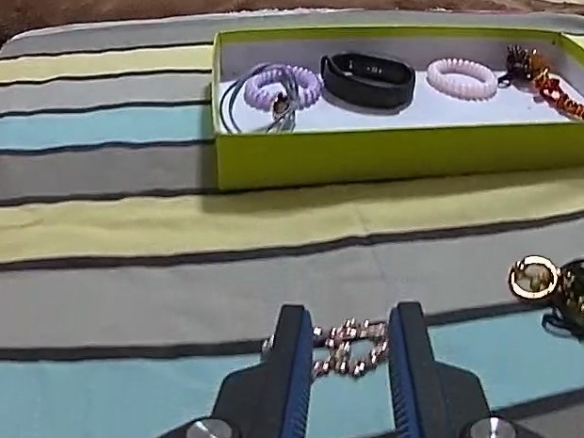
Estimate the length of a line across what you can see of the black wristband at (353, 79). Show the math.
Actual size ≈ 6.2 cm
Edge pixels: (321, 74), (414, 90)
Size in the image = √((414 − 321)² + (90 − 74)²) = 94 px
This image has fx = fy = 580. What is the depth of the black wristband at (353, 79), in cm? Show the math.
Depth = focal length × actual size / size in the image = 580 × 6.2 / 94 = 38.3 cm
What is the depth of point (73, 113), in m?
0.356
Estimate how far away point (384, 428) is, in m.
0.188
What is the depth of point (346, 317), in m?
0.232
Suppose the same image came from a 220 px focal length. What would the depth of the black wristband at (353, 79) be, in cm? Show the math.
Depth = focal length × actual size / size in the image = 220 × 6.2 / 94 = 14.5 cm
